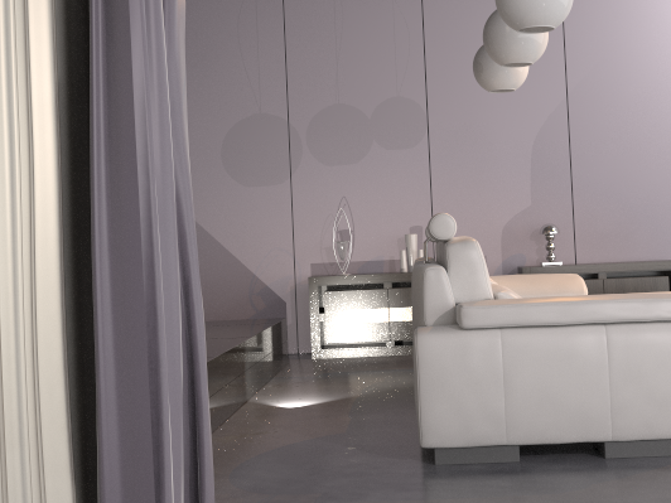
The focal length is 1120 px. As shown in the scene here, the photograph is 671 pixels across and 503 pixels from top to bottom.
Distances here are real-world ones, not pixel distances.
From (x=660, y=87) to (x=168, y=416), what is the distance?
20.5 feet

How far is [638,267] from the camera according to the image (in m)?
7.43

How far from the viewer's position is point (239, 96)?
26.4ft

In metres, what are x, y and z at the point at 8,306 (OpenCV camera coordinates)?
(-0.58, 0.10, 2.03)

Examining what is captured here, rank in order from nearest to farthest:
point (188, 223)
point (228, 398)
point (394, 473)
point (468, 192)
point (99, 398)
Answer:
point (99, 398) → point (188, 223) → point (394, 473) → point (228, 398) → point (468, 192)

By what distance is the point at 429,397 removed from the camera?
12.3 ft

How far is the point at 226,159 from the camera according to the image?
805 centimetres

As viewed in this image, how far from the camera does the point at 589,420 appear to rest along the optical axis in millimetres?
3695

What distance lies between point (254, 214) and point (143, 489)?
581cm

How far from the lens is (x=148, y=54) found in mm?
2437

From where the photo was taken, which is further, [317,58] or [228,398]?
[317,58]

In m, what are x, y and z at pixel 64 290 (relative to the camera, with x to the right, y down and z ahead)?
(-0.55, 0.08, 2.32)

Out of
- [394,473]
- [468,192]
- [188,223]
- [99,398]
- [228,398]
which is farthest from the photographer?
[468,192]

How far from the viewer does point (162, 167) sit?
2441 mm

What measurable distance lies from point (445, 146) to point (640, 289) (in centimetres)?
168

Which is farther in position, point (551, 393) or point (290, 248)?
point (290, 248)

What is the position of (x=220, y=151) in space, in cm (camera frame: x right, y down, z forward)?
(-83, -72, 805)

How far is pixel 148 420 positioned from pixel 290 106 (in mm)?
5902

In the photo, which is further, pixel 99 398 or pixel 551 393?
pixel 551 393

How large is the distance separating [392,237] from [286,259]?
77 centimetres

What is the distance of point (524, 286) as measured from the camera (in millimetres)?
6147

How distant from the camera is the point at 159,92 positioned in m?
2.45

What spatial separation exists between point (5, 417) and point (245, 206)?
6060 mm
